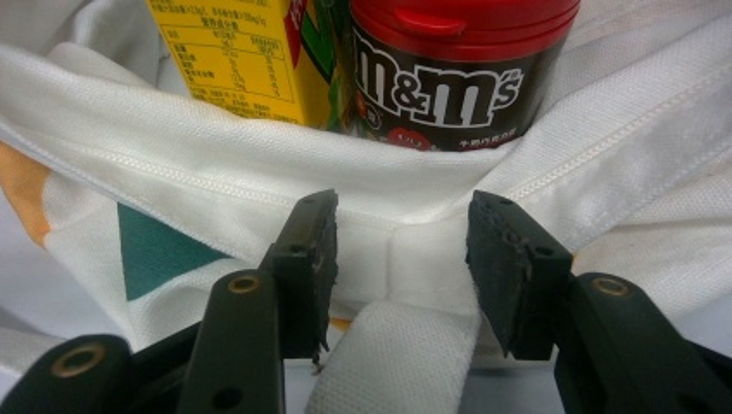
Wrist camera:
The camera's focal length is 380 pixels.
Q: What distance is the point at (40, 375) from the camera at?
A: 0.048 meters
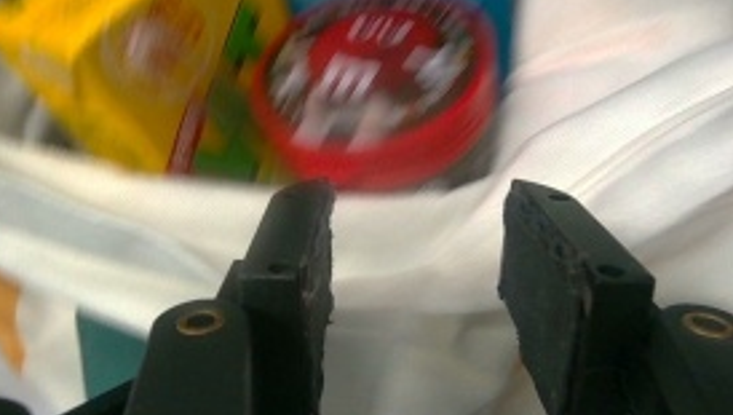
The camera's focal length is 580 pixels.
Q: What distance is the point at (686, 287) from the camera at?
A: 0.159 meters
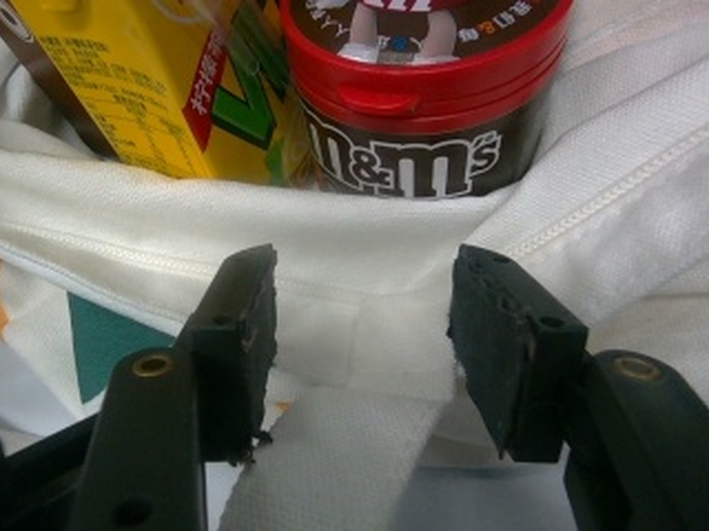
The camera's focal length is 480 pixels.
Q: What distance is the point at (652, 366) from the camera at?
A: 0.068 meters
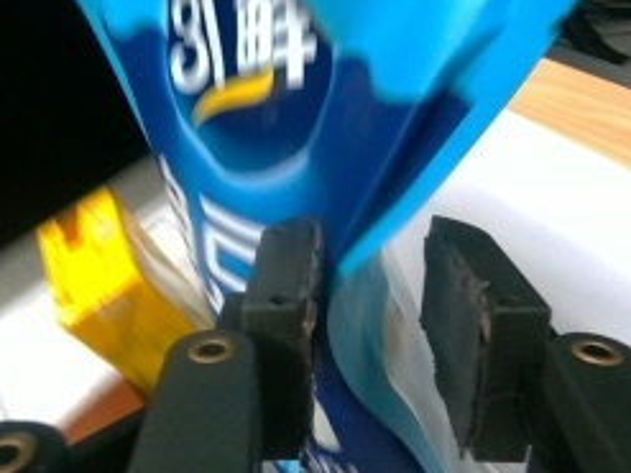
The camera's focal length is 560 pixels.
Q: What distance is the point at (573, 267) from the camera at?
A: 0.300 meters
